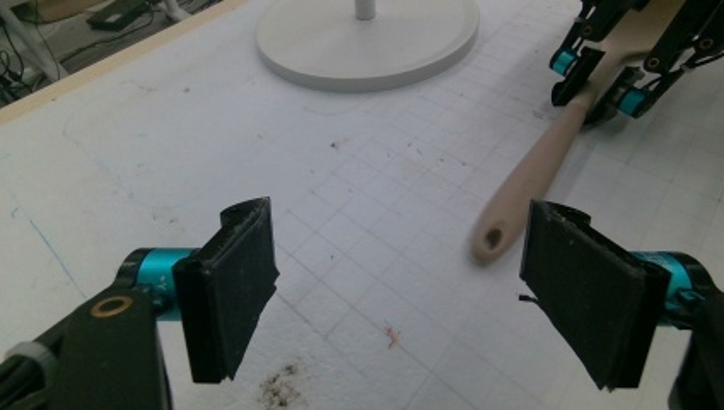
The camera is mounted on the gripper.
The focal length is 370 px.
Grasp planning: width of the handle? No need to be exact. Tell me briefly.
Answer:
Something like 2 cm.
Tell me which of the beige ladle and the handle sits nearer to the lens. Tell me briefly.
Answer:
the handle
